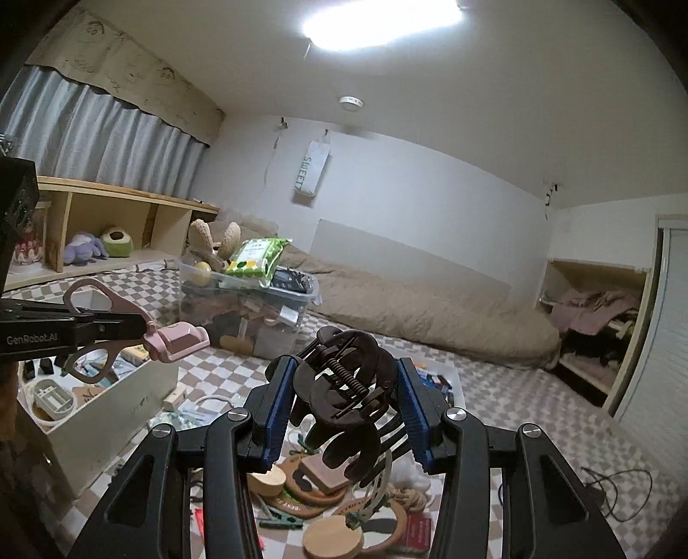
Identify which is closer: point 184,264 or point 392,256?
point 184,264

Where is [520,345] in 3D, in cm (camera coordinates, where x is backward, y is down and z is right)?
(-100.7, 22.7, 79.4)

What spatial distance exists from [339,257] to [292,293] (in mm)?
826

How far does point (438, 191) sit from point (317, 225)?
0.690 m

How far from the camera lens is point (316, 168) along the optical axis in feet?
4.049

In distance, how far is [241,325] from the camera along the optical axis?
24.54 inches

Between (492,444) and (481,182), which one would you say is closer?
(492,444)

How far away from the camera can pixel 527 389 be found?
0.814 meters

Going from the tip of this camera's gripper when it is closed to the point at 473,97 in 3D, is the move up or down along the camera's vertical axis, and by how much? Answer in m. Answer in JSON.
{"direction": "up", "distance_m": 0.771}

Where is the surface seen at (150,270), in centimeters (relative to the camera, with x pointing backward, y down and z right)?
(-85.5, -10.2, -79.0)

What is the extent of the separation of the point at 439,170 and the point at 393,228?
43.1 cm

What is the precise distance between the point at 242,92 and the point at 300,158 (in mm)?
525

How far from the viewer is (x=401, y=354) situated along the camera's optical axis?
2.768 ft

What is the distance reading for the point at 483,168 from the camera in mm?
1244

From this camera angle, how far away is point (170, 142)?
1.003 metres

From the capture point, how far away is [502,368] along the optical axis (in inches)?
39.23

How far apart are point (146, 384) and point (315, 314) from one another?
843 millimetres

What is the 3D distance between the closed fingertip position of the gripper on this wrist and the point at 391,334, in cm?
97.3

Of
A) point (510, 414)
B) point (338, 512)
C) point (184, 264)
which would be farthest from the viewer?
point (510, 414)

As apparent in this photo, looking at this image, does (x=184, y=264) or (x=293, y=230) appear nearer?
(x=184, y=264)

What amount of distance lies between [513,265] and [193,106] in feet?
6.704

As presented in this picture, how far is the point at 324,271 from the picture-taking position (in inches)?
48.16

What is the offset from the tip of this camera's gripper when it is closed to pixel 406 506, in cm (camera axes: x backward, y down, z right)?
(-13.2, 23.9, 7.8)

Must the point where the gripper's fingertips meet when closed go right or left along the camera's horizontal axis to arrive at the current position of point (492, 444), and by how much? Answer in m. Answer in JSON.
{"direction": "right", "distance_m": 0.043}

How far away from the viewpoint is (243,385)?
19.46 inches

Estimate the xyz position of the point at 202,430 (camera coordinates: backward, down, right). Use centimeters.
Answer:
(-7.0, 4.4, -4.7)

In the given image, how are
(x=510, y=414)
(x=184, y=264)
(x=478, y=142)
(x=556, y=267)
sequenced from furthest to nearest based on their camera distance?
(x=556, y=267), (x=478, y=142), (x=510, y=414), (x=184, y=264)
